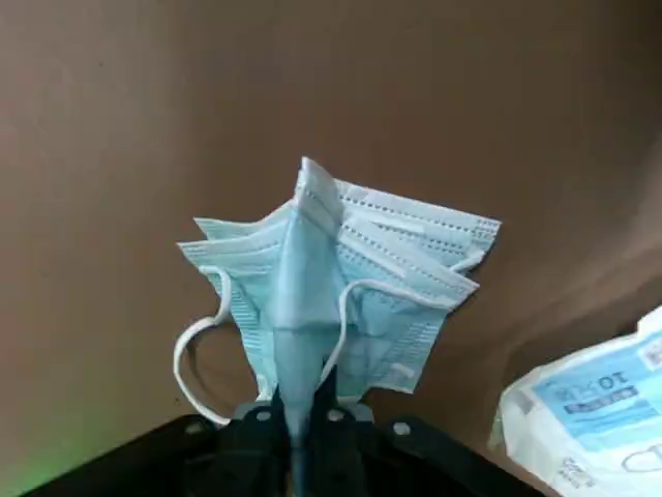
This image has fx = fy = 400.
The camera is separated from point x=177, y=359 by 7.0 inches.
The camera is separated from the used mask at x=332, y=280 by 5.7 inches.
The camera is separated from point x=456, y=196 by 5.5 inches.
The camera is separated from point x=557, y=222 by 5.6 inches.
